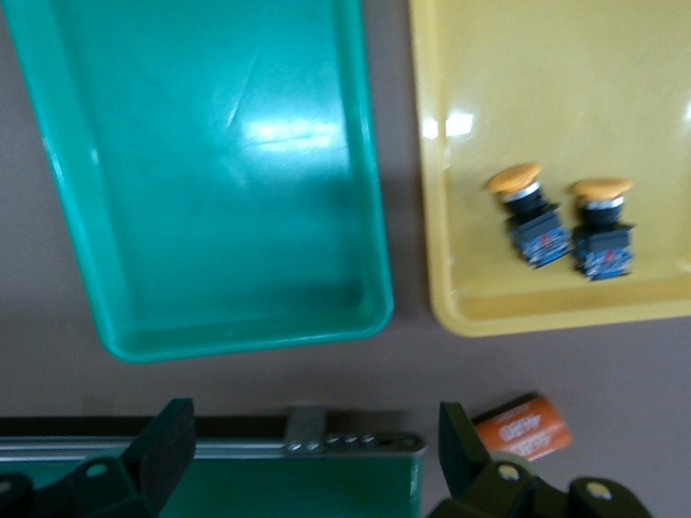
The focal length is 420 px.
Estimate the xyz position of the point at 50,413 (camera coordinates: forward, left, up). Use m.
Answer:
(0.400, 0.288, -0.148)

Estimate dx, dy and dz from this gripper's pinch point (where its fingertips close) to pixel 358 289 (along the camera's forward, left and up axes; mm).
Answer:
(202, -20, 34)

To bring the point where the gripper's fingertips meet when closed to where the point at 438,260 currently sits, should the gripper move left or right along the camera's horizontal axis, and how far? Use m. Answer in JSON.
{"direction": "right", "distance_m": 0.083}

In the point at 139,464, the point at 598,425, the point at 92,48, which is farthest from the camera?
the point at 598,425

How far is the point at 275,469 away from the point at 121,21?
37.1 centimetres

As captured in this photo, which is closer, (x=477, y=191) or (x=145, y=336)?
(x=477, y=191)

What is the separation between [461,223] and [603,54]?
0.544 feet

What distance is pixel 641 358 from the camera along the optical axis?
0.381 m

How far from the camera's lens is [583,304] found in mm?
351

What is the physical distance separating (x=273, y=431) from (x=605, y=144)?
38.7cm

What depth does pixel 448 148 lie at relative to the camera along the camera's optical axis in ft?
1.104

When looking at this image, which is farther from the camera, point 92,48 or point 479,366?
point 479,366

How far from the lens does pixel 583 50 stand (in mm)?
317

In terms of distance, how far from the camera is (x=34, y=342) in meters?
0.383

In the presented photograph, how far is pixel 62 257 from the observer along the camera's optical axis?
363mm

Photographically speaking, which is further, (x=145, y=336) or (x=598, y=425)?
(x=598, y=425)

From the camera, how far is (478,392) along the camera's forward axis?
0.391 metres

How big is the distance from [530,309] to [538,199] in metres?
0.096

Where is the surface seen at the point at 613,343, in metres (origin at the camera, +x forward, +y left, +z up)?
(0.378, -0.242, -0.076)

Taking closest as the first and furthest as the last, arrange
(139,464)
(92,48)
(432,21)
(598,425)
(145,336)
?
1. (139,464)
2. (432,21)
3. (92,48)
4. (145,336)
5. (598,425)

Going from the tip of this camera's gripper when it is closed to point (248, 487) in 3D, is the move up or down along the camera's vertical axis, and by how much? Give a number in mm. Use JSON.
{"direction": "down", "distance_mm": 125}

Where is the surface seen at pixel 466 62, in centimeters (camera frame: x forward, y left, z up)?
(32.0, -9.2, 15.3)

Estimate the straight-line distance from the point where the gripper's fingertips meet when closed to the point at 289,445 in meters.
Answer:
0.203

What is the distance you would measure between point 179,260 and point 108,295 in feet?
0.217

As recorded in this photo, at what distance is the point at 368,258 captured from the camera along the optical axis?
1.148 ft

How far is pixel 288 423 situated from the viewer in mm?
369

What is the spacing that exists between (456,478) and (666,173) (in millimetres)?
344
